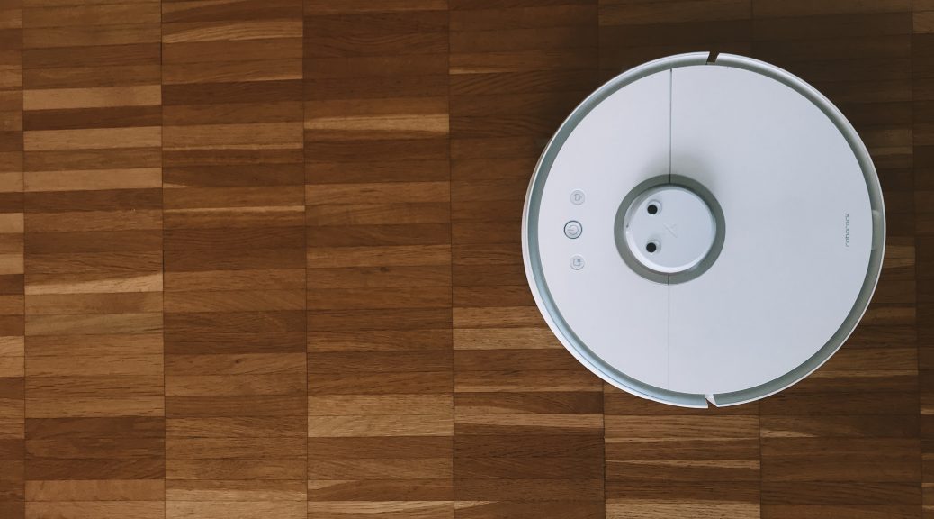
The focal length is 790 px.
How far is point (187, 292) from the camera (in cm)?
97.7
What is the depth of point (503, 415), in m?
0.951
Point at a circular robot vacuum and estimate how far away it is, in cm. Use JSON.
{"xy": [704, 229], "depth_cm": 75.9}
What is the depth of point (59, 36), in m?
0.989
